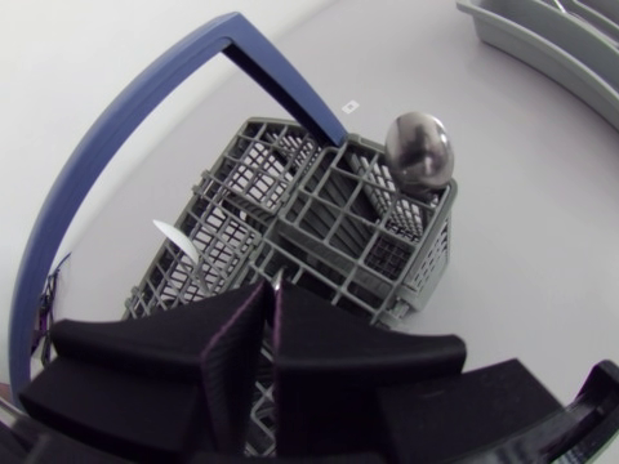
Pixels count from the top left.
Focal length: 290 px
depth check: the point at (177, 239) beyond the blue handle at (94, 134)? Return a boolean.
True
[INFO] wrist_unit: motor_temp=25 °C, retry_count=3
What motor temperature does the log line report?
25 °C
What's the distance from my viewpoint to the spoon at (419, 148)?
Around 0.101m
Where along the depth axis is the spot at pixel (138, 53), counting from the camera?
Around 0.361m
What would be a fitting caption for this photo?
A robot gripper reaches over a gridded cutlery basket on a pale surface.
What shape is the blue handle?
It is a long curved arch with a sharp bend near one end.
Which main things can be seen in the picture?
Gripper fingers, gray basket, blue handle, silverware, gray tray
